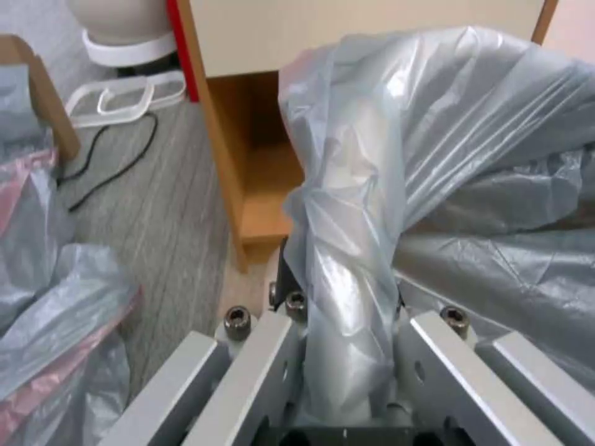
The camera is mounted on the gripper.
Question: More than 100 cm between the camera and the spot at pixel (244, 157)?
Answer: no

Question: please estimate depth for the spot at pixel (15, 402)
(Unit: cm)
Answer: 32.8

Question: Along the viewing direction, how far away is the spot at pixel (100, 38) in cm?
Answer: 86.2

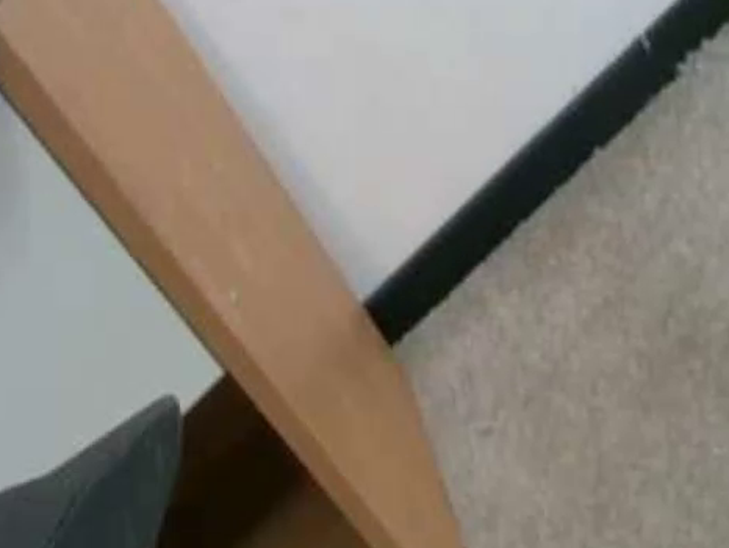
Question: More than 100 cm between the camera and the spot at pixel (290, 274)?
Answer: no

Question: please estimate depth for the spot at pixel (133, 276)
(Unit: cm)
Answer: 35.5

Question: Along the viewing direction, how far away is the spot at pixel (207, 8) in cm?
Answer: 64.9

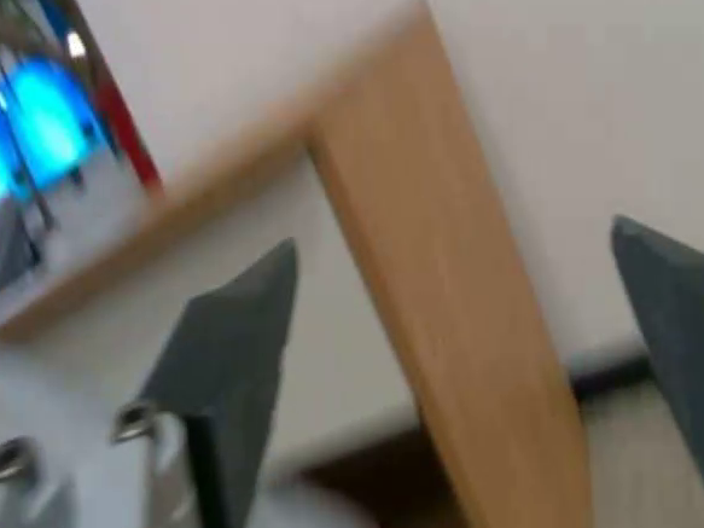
Question: More than 30 cm between the camera and the spot at pixel (618, 103)?
Answer: yes

Question: please estimate depth for the spot at pixel (307, 433)
(Unit: cm)
Answer: 43.7

Question: Along the viewing direction, how far away is the spot at pixel (477, 266) in cm?
Answer: 52.5

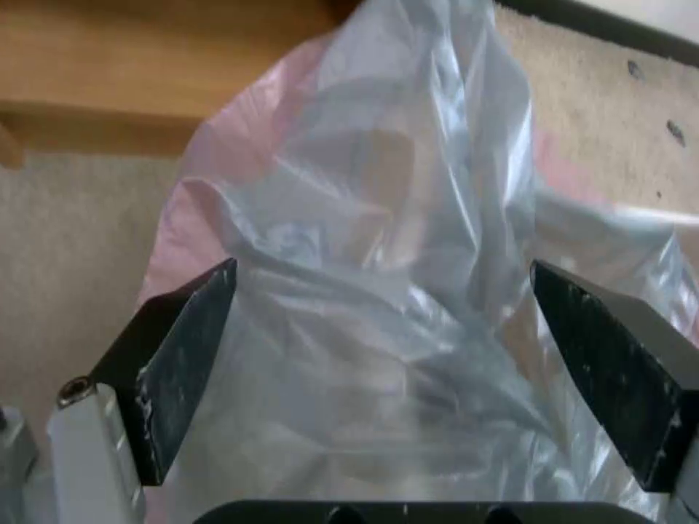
Question: More than 20 cm between the camera and the spot at pixel (148, 145)?
Answer: yes

Question: please estimate depth for the spot at pixel (164, 96)
(Unit: cm)
Answer: 32.8

Question: Along the viewing direction, how far away is the spot at pixel (126, 83) in cm?
Answer: 31.7

